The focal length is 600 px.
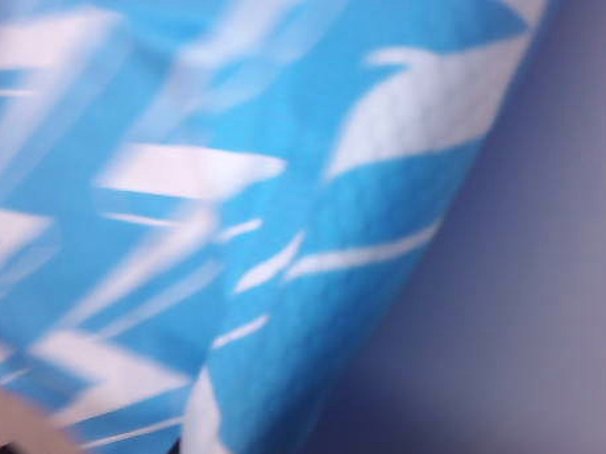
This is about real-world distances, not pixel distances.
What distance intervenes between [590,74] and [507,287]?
0.043 metres

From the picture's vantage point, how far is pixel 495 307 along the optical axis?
0.412 ft

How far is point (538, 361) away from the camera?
12.2cm

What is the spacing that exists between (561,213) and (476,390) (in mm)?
41

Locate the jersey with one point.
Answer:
(237, 178)

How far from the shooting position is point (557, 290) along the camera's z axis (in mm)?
119

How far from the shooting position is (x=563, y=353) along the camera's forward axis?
11.9cm

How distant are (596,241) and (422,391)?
50 millimetres

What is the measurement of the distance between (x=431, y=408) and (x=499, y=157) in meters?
0.058

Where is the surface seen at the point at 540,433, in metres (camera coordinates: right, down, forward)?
(0.048, 0.042, 0.123)

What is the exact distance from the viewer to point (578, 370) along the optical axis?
0.387ft

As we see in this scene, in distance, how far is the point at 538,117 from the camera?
11.7cm

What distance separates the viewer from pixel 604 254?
113mm

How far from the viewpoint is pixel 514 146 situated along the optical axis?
120 mm

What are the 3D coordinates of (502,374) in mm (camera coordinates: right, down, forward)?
(41, 30, 126)
